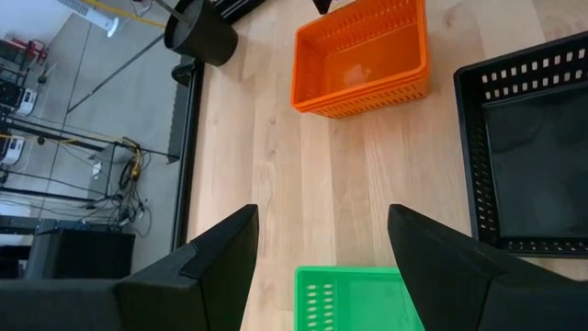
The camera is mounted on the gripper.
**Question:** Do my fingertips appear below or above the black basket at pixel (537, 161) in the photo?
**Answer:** below

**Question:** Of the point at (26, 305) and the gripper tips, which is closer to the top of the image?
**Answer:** the gripper tips

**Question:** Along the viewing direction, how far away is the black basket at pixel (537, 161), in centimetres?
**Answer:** 25.3 cm

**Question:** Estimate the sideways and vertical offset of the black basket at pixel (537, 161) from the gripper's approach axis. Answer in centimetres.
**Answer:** right 19.7 cm / down 2.6 cm

